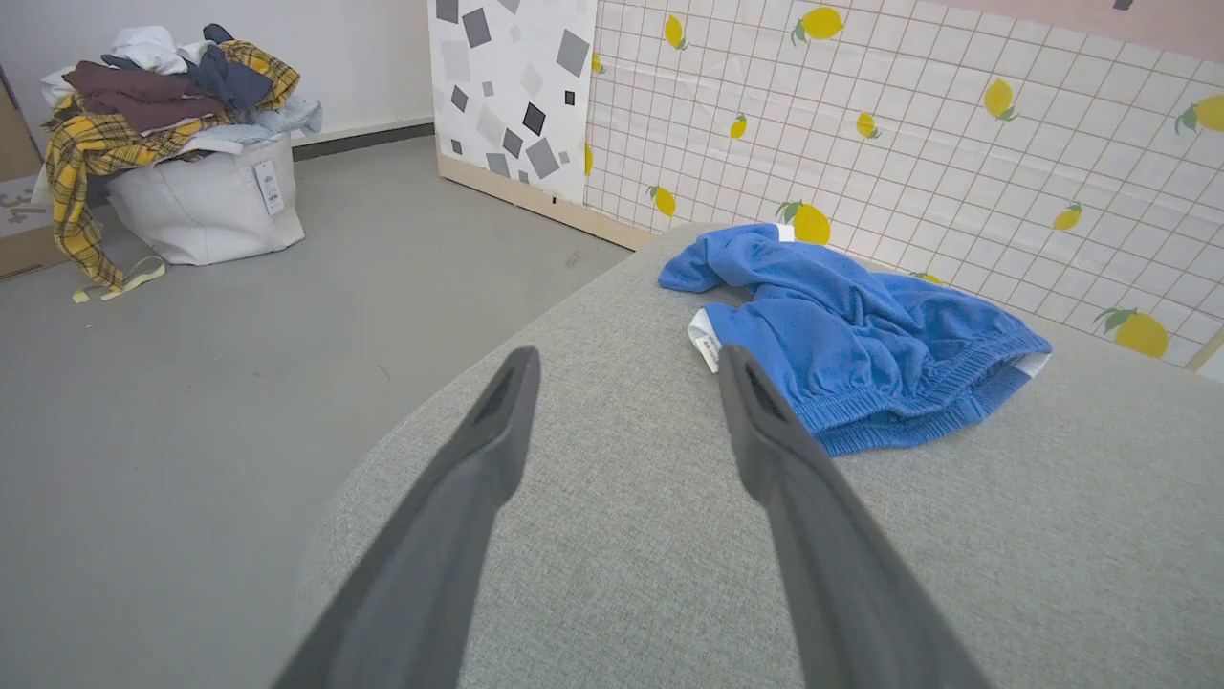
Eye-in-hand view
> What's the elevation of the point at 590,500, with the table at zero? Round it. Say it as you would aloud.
zero centimetres
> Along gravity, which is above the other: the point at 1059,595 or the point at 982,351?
the point at 982,351
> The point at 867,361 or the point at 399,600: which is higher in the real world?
the point at 399,600
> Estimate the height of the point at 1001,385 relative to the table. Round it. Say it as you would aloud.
two centimetres
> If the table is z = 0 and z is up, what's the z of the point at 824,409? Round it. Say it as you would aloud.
three centimetres
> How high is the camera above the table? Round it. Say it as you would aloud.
twenty-one centimetres
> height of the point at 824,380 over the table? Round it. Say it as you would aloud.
four centimetres
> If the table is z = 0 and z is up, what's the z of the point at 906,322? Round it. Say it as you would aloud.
four centimetres
